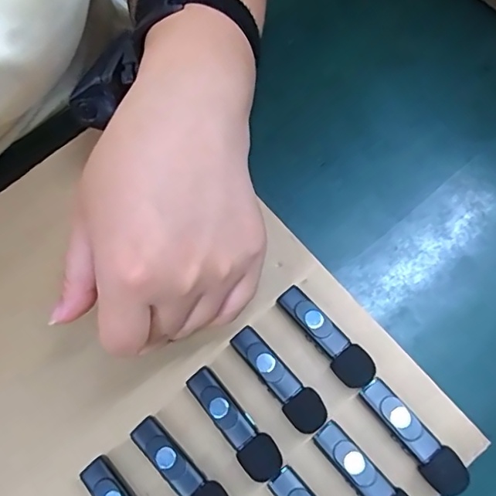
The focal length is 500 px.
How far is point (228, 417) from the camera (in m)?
0.255
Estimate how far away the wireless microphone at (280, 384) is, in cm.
26.9
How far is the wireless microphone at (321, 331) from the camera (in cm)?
27.4
